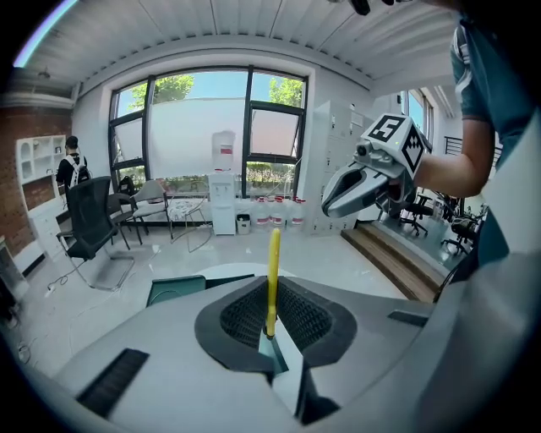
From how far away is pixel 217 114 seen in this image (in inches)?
75.04

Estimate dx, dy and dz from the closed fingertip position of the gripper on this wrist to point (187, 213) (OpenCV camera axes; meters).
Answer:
(-1.060, -0.074, 1.315)

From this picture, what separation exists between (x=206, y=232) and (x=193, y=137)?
5.971 feet

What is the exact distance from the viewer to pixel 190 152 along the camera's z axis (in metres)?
2.084

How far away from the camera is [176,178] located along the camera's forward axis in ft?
7.404

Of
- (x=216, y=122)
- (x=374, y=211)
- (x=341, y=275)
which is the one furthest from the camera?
(x=374, y=211)

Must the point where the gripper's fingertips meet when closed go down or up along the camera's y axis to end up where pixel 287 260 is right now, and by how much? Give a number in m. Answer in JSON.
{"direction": "down", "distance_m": 0.559}

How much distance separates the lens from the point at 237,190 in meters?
2.524

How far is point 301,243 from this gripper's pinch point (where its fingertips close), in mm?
2051

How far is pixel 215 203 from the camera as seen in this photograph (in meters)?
1.765

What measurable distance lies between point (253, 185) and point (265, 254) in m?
1.487

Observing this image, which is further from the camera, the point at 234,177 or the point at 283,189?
the point at 283,189

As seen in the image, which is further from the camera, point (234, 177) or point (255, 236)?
point (255, 236)

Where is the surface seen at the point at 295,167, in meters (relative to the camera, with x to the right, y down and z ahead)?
(0.506, -1.010, 2.602)

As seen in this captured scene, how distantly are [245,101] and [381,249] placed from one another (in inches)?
141.67

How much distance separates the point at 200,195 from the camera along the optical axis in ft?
8.095

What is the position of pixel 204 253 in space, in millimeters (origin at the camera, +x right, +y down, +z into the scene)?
(-925, 523, 1594)

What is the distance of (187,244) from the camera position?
1698 millimetres

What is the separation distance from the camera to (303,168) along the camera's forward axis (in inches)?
94.81

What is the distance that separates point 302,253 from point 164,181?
3061 millimetres

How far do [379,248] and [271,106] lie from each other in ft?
10.629

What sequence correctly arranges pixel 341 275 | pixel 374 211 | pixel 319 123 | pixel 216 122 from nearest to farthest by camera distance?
1. pixel 341 275
2. pixel 319 123
3. pixel 216 122
4. pixel 374 211

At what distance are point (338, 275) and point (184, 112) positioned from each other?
12.150ft

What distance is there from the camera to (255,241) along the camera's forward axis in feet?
6.516

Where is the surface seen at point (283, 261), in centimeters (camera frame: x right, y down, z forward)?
(15.8, 61.9, 163.2)

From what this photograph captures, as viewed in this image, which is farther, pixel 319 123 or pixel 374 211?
pixel 374 211

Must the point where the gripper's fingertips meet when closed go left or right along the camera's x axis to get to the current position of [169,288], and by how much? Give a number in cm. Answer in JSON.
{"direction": "left", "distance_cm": 27.2}
